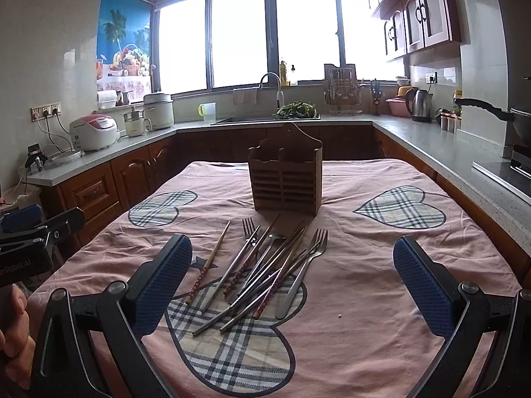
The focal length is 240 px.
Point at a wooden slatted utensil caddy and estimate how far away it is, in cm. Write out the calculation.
Location: (284, 166)
Opposite edges: (285, 123), (285, 210)
Apparent size = 210 - 123 = 87 px
Actual size: about 19.1 cm
Distance from the camera = focal length * actual size / apparent size = 240 * 19.1 / 87 = 52.7 cm
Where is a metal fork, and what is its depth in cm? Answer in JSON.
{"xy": [320, 241], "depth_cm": 40.6}
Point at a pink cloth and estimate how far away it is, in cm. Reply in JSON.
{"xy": [361, 342], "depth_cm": 20.6}
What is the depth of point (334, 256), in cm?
36.3
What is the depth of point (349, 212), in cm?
50.2
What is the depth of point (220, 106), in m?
2.169
